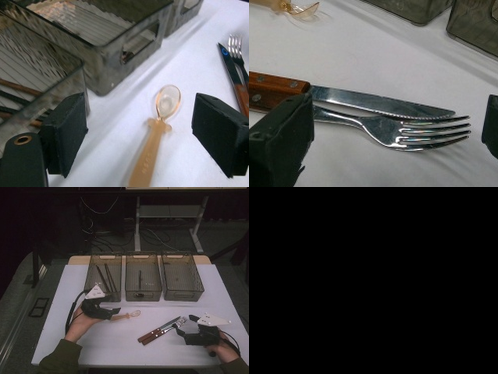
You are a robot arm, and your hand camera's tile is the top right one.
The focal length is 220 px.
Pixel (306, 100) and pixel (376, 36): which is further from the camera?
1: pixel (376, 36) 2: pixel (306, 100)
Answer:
1: pixel (376, 36)
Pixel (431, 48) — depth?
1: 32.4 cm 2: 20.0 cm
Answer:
2: 20.0 cm
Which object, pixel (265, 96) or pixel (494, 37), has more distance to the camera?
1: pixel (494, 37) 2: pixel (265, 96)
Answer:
1: pixel (494, 37)
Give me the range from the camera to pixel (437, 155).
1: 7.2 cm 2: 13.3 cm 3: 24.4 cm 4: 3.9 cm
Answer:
2: 13.3 cm
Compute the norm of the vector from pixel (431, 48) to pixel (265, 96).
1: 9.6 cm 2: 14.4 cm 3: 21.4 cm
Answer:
2: 14.4 cm
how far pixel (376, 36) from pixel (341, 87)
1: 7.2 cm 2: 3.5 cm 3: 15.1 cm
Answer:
1: 7.2 cm
